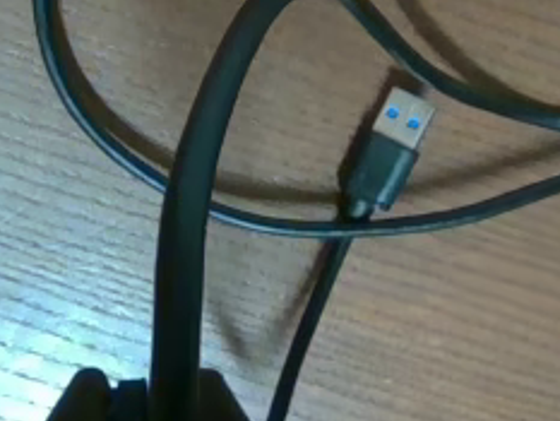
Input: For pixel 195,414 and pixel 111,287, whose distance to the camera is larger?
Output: Pixel 111,287
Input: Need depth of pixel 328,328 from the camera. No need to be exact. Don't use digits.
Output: Twenty-three centimetres
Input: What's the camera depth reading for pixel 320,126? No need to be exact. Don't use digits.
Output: Twenty-one centimetres
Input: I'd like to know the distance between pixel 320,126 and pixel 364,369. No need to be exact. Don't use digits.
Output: Seven centimetres
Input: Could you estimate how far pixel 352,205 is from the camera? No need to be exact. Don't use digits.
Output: Twenty-two centimetres
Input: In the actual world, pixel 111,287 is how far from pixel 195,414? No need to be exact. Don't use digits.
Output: Thirteen centimetres
